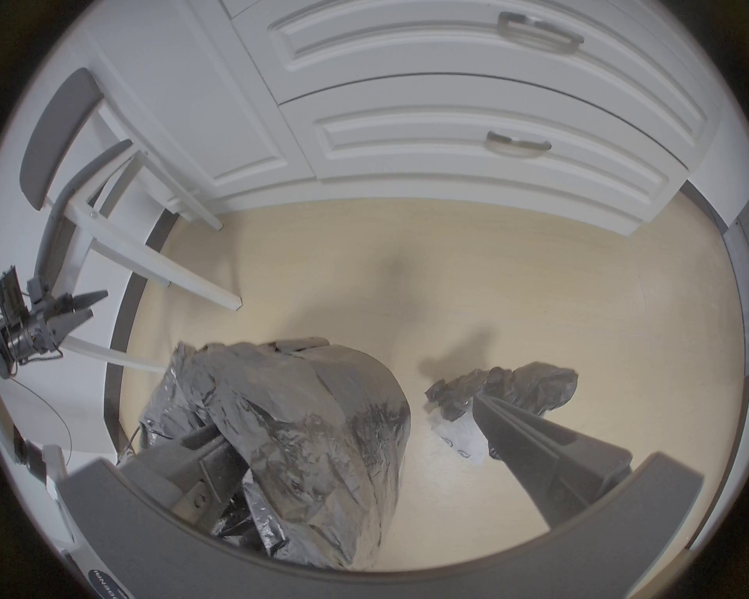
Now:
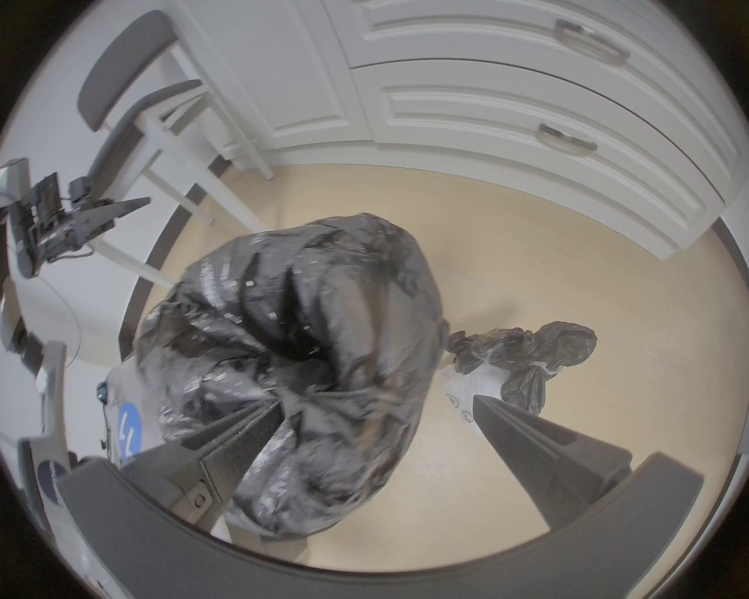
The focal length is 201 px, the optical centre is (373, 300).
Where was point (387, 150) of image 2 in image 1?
[332, 184]
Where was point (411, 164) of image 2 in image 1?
[359, 194]
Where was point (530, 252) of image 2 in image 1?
[496, 268]
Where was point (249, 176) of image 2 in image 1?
[199, 227]
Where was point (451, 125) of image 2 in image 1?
[393, 149]
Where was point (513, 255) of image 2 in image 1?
[480, 276]
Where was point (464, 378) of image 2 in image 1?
[452, 424]
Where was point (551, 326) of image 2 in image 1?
[530, 371]
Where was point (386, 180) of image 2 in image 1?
[336, 216]
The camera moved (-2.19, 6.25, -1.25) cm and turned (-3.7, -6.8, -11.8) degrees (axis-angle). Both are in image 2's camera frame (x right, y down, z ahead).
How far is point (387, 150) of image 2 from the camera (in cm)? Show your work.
In image 1: (332, 184)
Lens distortion: too large to triangulate
Depth by eye ≈ 43.0 cm
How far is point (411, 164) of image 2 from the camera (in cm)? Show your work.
In image 1: (359, 194)
Lens distortion: too large to triangulate
Depth by eye ≈ 44.7 cm
